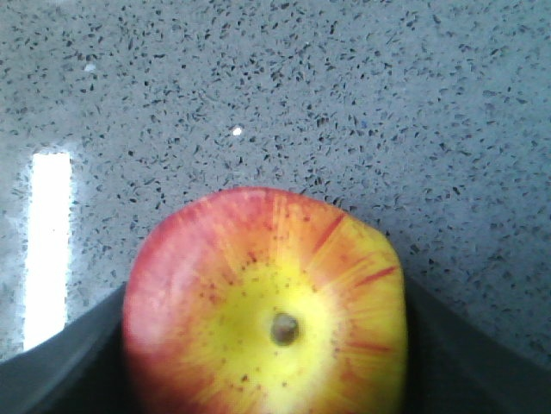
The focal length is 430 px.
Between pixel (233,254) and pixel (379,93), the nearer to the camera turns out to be pixel (233,254).
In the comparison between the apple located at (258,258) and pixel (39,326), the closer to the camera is the apple located at (258,258).
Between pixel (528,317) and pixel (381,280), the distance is 9 centimeters.
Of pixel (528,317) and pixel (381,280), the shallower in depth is pixel (381,280).
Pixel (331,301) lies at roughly 9 centimeters from the camera.
